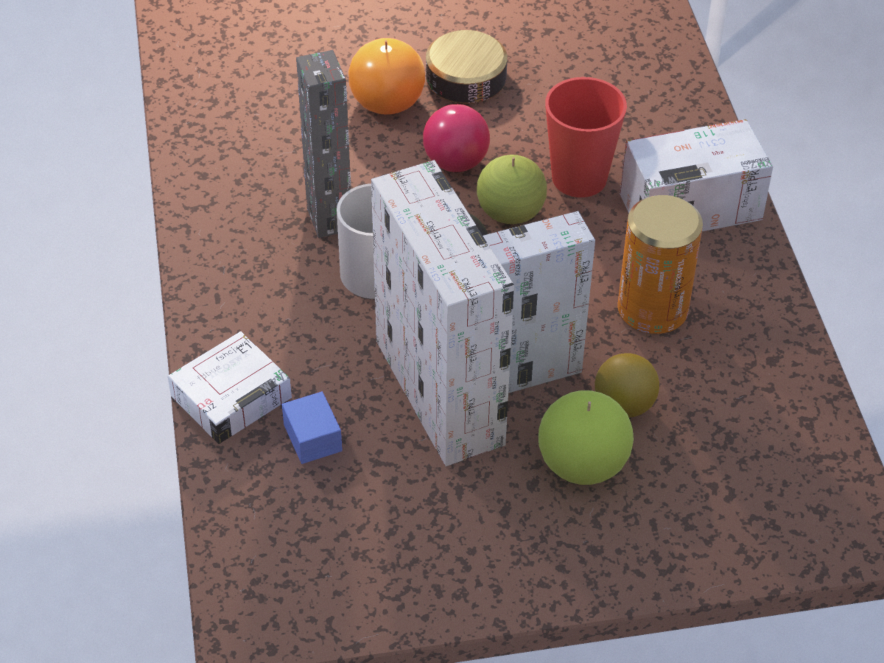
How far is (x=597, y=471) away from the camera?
1.485 meters

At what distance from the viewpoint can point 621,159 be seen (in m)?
1.796

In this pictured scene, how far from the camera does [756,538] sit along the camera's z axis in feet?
4.893

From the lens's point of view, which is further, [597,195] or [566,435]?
[597,195]

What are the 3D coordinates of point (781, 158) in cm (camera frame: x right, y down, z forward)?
(56.4, -28.8, 295.5)

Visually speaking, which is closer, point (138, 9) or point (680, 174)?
point (680, 174)

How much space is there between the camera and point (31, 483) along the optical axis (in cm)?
250.5

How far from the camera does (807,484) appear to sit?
152.9cm

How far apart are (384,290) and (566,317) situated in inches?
6.30

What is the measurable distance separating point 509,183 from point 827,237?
1271 mm

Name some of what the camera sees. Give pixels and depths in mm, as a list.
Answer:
- can [466, 66]: 1836 mm

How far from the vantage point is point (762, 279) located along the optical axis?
1.688 m

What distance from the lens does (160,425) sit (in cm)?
257.5

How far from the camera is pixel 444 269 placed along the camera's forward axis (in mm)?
1408

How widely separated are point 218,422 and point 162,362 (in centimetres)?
114.3

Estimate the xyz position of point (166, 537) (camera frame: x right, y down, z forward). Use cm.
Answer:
(-38.0, 28.3, 244.6)

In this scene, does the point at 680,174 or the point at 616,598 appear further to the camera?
the point at 680,174

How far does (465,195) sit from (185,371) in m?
0.358
